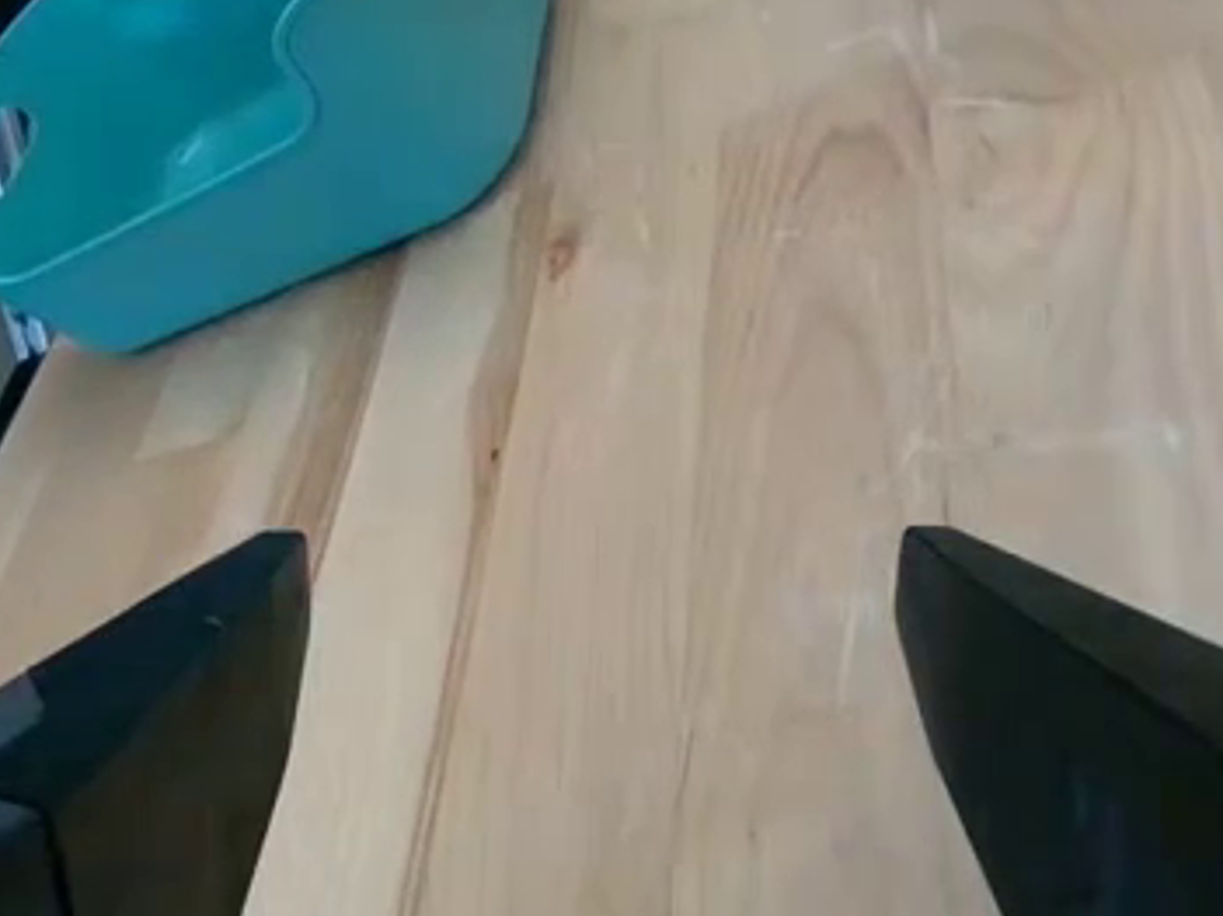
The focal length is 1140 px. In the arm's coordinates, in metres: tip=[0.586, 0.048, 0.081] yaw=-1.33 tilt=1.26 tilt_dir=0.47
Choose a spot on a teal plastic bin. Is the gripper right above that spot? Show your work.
Teal plastic bin: pixel (364, 74)
Spot straight below the gripper: (896, 852)
Gap right in the image ~ -0.058 m
Gap up in the image ~ 0.177 m
Image right, in the arm's axes = (cos(yaw), sin(yaw)) = (cos(-1.33), sin(-1.33)) = (0.238, -0.971)
Image up, in the arm's axes = (-sin(yaw), cos(yaw)) = (0.971, 0.238)
Move = gap right * image right + gap up * image up = -0.058 * (0.238, -0.971) + 0.177 * (0.971, 0.238) = (0.158, 0.098) m
Goal = tip + move = (0.586, 0.048) + (0.158, 0.098) = (0.744, 0.146) m
Distance to move = sqrt(0.158**2 + 0.098**2) = 0.186 m
Lined up (within 0.02 m)? 0.186 >= 0.02, so no
